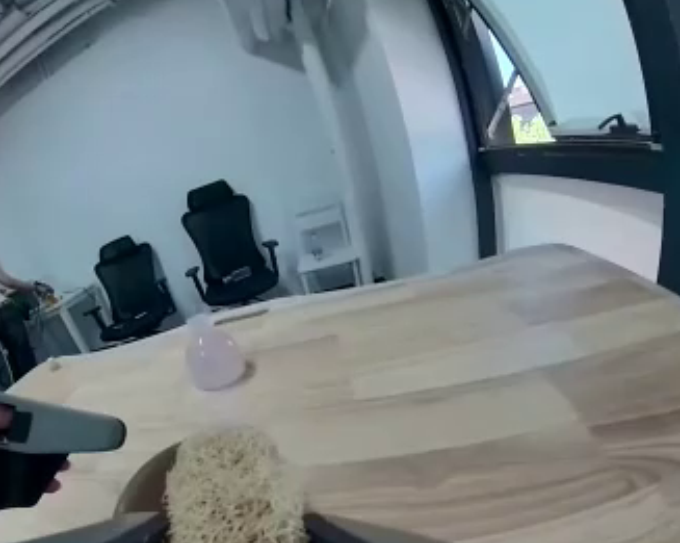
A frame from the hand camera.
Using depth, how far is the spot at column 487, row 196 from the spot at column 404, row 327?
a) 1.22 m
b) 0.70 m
a
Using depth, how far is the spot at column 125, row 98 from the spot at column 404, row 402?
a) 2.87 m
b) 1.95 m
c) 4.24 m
a
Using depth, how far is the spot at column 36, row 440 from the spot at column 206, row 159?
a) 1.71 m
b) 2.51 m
b
